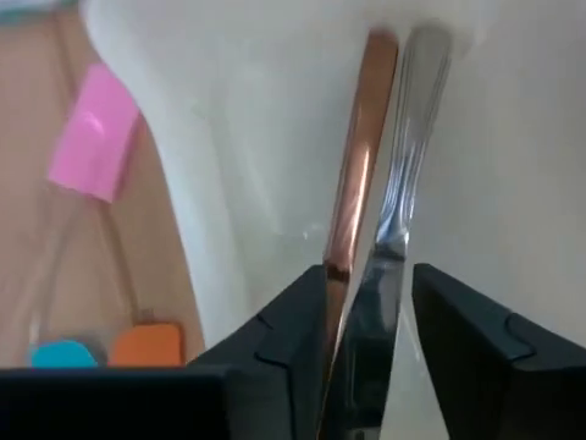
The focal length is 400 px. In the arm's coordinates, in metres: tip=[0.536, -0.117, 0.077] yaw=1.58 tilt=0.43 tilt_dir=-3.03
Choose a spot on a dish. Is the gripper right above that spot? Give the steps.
Dish: pixel (232, 147)
Going straight down, the gripper lands at: (376, 278)
Error right in the picture: about -0.064 m
Error up in the picture: about 0.056 m
Picture right, in the arm's axes = (cos(yaw), sin(yaw)) = (cos(1.58), sin(1.58)) = (-0.009, 1.000)
Picture up, in the arm's axes = (-sin(yaw), cos(yaw)) = (-1.000, -0.009)
Move = error right * picture right + error up * picture up = -0.064 * (-0.009, 1.000) + 0.056 * (-1.000, -0.009) = (-0.055, -0.065) m
Goal = tip + move = (0.536, -0.117) + (-0.055, -0.065) = (0.481, -0.182) m
Distance to move = sqrt((-0.055)^2 + (-0.065)^2) = 0.085 m
Lined up (within 0.02 m)? 0.085 >= 0.02, so no
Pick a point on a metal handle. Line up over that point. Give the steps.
Metal handle: pixel (405, 135)
Going straight down, the gripper lands at: (376, 278)
Error right in the picture: about 0.014 m
Error up in the picture: about 0.055 m
Picture right, in the arm's axes = (cos(yaw), sin(yaw)) = (cos(1.58), sin(1.58)) = (-0.009, 1.000)
Picture up, in the arm's axes = (-sin(yaw), cos(yaw)) = (-1.000, -0.009)
Move = error right * picture right + error up * picture up = 0.014 * (-0.009, 1.000) + 0.055 * (-1.000, -0.009) = (-0.055, 0.014) m
Goal = tip + move = (0.536, -0.117) + (-0.055, 0.014) = (0.481, -0.103) m
Distance to move = sqrt((-0.055)^2 + 0.014^2) = 0.057 m
Already lined up (within 0.02 m)? 0.057 >= 0.02, so no
